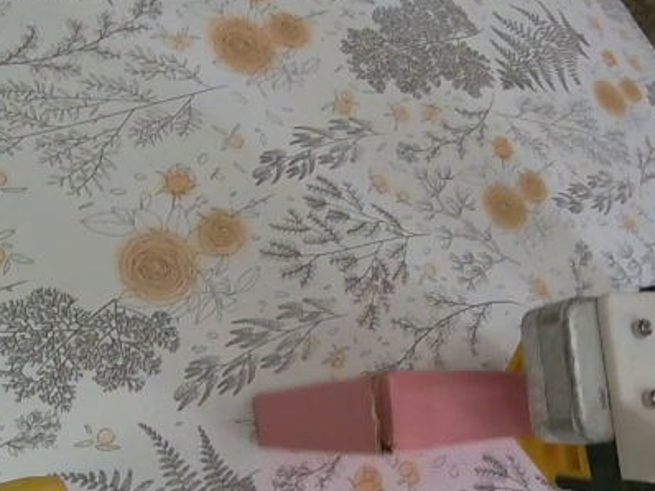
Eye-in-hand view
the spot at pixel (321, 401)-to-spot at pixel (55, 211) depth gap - 7.2 cm
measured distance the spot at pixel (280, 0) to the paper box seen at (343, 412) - 33.0 cm
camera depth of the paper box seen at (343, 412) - 25.2 cm
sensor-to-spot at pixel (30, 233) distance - 33.1 cm
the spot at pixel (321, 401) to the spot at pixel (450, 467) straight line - 13.8 cm
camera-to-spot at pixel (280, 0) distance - 47.2 cm
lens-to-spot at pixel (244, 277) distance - 36.6 cm
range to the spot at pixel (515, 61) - 56.1 cm
